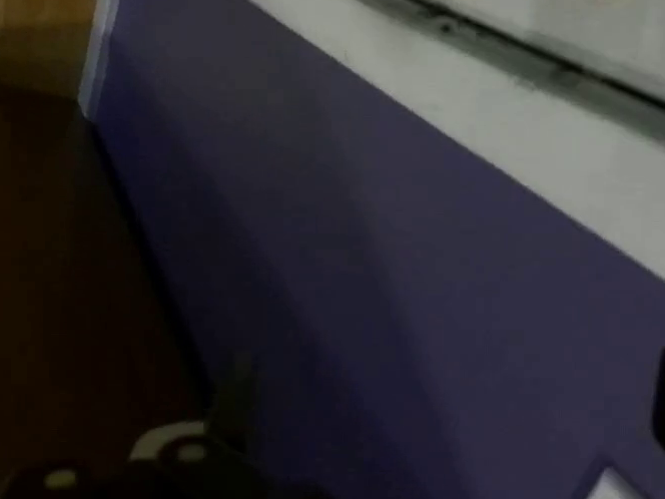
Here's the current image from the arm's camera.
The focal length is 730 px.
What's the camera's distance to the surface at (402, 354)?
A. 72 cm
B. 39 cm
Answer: B.
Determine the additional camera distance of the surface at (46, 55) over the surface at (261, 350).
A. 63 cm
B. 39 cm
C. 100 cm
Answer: A.
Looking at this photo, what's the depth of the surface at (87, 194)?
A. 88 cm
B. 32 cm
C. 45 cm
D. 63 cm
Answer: A.
